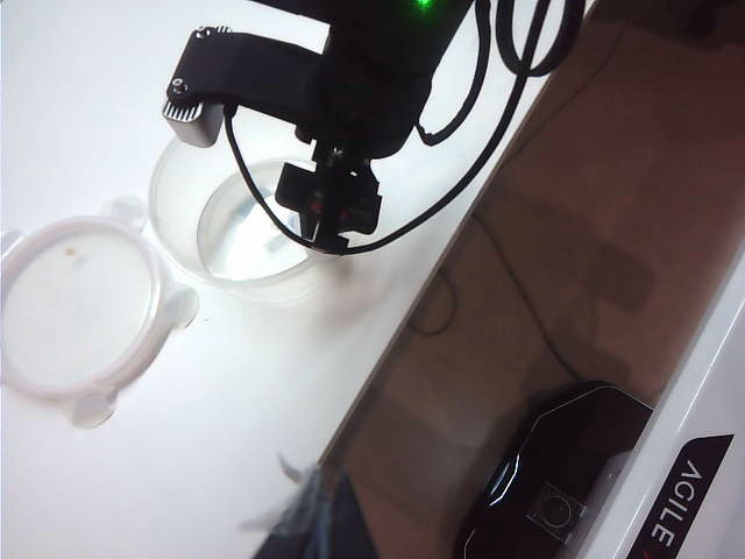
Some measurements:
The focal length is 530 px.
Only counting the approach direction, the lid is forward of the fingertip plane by 32 cm.
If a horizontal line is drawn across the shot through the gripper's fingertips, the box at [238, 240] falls above it.
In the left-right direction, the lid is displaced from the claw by 25 cm left.
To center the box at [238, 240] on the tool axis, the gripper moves 12 cm left and 11 cm down.
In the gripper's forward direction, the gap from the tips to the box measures 36 cm.
